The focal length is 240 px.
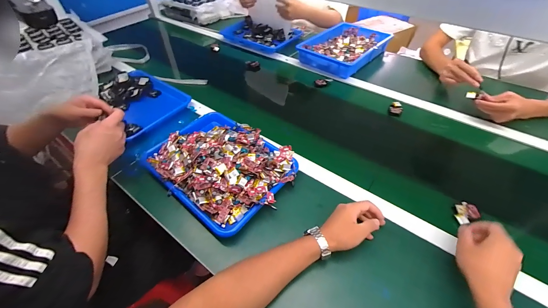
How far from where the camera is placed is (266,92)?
1.266 m

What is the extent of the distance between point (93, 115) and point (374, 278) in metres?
0.687

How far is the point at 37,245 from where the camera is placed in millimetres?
358

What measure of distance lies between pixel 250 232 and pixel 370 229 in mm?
236

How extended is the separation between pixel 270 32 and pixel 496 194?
3.689ft

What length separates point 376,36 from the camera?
1.015 m

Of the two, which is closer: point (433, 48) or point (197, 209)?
point (197, 209)

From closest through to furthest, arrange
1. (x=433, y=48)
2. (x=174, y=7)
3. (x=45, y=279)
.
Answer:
(x=45, y=279), (x=433, y=48), (x=174, y=7)

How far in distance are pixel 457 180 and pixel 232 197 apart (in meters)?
1.060

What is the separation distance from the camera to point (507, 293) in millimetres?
354

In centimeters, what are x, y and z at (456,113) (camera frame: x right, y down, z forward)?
(56.5, -12.4, 75.5)

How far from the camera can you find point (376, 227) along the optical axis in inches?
17.88

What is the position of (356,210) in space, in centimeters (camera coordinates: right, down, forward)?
(15.1, 10.4, 45.0)

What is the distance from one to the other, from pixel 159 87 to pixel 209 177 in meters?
0.528

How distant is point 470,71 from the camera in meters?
0.705

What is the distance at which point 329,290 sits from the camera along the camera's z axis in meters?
0.426

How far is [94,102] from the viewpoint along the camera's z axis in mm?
568

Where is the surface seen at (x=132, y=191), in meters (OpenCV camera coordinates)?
(-0.360, 0.095, 0.619)

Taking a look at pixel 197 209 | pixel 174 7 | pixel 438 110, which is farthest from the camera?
pixel 174 7

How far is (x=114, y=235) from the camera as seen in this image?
25.58 inches

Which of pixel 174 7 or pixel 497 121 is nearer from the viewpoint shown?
pixel 497 121

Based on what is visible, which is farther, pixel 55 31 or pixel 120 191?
pixel 55 31

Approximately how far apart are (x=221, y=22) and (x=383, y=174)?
46.41 inches
